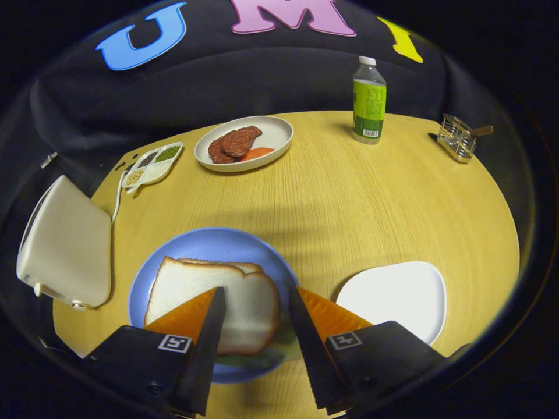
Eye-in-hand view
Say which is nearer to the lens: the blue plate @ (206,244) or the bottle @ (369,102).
the blue plate

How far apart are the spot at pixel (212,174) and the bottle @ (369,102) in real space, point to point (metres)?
about 0.323 m

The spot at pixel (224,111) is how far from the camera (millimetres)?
about 488 mm

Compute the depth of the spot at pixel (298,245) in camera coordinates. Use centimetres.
about 21.8 cm

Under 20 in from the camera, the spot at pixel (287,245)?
yes

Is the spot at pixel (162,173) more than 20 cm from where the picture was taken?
yes

